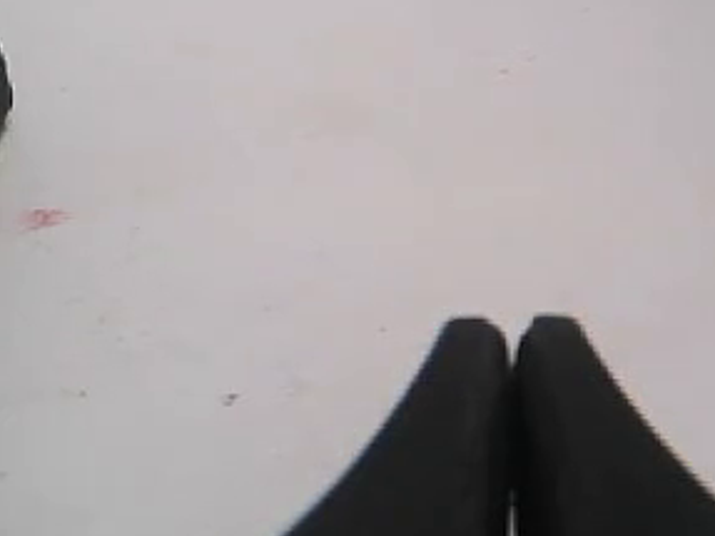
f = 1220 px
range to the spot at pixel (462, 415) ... 9.6 cm.
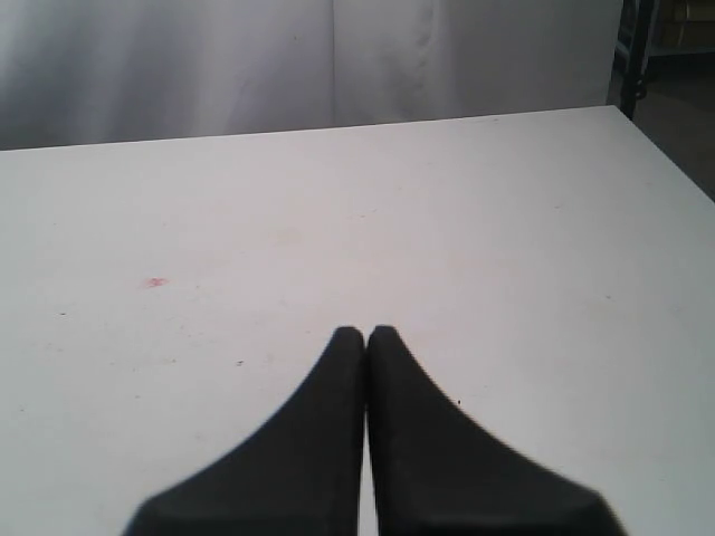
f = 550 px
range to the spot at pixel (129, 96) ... 80.8 cm.
